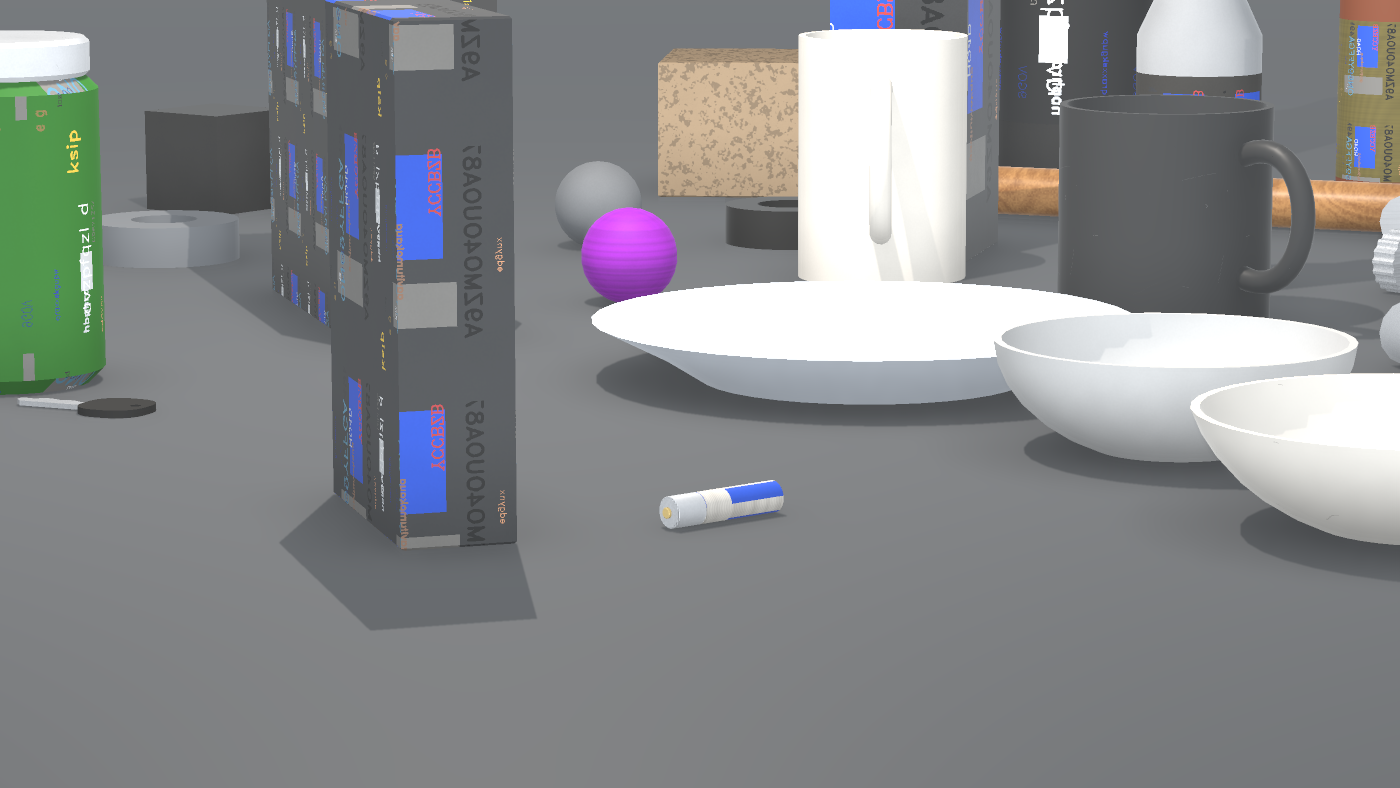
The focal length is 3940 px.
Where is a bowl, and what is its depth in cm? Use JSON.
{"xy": [1153, 395], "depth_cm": 133.3}
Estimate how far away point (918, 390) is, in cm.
147.8
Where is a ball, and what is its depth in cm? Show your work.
Position in the image: (629, 254)
Opposite edges: (582, 263), (674, 243)
Size in pixels = √((674 - 582)² + (263 - 243)²) = 94 px
True size ≈ 4.2 cm
Distance from the camera = focal length · true size / size in pixels = 3940 · 4.2 / 94 = 176.0 cm
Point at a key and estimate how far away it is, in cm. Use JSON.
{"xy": [97, 406], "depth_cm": 146.9}
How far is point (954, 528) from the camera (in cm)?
125.7
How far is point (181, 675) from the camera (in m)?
1.06
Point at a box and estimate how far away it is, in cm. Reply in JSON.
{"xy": [728, 123], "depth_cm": 214.1}
